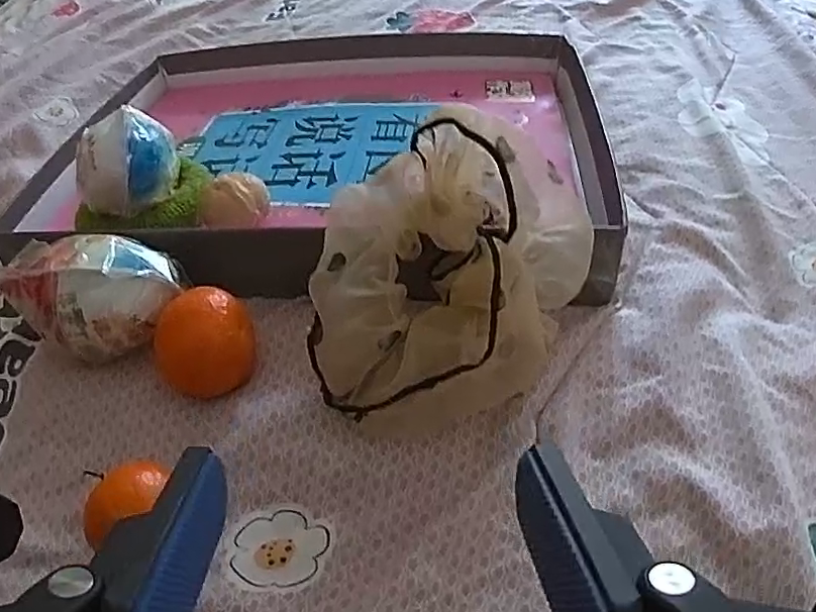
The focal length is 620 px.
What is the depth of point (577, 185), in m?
0.298
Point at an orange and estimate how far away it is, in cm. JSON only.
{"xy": [205, 350], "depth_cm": 21.3}
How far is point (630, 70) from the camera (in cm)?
40.6
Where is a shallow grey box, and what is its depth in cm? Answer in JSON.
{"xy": [256, 264], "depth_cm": 25.6}
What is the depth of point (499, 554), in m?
0.173
